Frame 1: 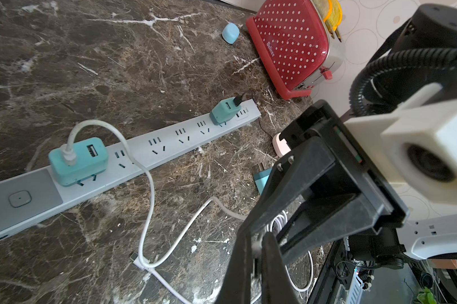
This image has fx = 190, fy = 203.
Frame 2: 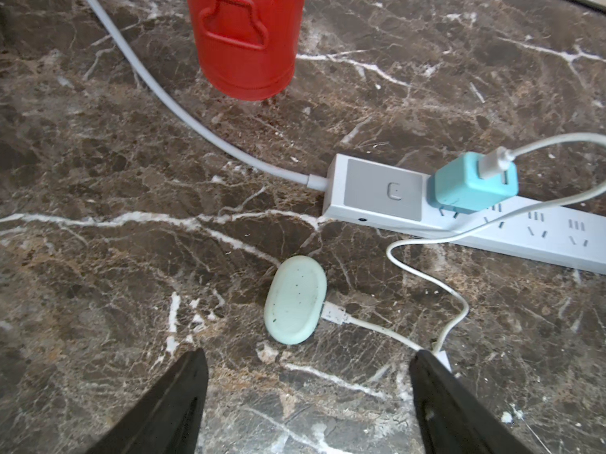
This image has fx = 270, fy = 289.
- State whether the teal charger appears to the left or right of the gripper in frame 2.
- right
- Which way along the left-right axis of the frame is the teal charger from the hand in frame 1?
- left
